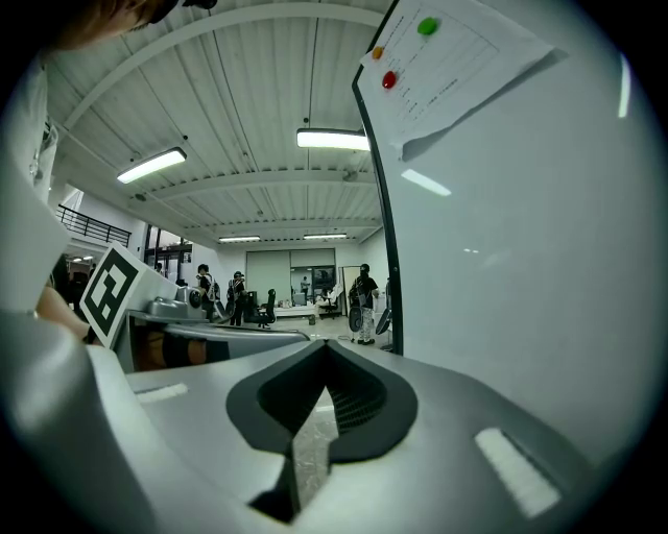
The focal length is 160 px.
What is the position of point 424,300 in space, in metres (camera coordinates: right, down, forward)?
(0.099, 0.039, 0.153)

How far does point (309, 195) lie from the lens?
2.819 m

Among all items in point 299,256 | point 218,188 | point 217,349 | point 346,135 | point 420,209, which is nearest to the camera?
point 217,349

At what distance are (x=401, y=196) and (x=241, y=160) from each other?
7.855ft

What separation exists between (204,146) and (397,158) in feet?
7.784

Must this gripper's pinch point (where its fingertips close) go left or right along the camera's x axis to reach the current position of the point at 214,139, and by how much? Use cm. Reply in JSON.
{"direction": "left", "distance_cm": 134.9}

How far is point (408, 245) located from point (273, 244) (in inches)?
178.63

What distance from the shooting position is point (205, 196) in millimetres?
2317

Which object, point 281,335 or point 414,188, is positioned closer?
point 281,335

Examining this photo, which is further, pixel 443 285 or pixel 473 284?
pixel 443 285

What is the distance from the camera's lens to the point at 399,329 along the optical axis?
192 mm

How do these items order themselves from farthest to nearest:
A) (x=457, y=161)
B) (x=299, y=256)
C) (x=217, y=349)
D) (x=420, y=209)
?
(x=299, y=256) > (x=420, y=209) > (x=457, y=161) > (x=217, y=349)

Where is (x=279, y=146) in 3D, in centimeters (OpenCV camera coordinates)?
(-64.9, -144.7, 161.5)

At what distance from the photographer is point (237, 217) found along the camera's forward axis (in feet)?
11.025

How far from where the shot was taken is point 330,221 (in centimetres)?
393.3

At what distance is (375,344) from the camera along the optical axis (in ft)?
9.057

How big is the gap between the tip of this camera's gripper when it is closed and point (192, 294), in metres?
0.124

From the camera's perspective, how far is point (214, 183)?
1.875 m

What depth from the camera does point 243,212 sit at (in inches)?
124.60

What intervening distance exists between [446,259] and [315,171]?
8.002 feet

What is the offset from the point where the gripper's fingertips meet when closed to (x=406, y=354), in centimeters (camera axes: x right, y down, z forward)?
(10.3, 6.3, 7.0)

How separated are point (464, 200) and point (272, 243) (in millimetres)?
4622

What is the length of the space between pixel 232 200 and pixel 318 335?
345.7cm

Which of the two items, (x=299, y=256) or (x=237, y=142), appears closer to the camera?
(x=237, y=142)

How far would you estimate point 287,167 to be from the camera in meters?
2.014

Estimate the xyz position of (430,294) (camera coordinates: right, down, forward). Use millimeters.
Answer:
(101, 31, 145)

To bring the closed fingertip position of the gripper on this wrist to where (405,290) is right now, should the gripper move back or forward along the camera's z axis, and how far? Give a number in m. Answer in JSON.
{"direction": "forward", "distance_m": 0.076}
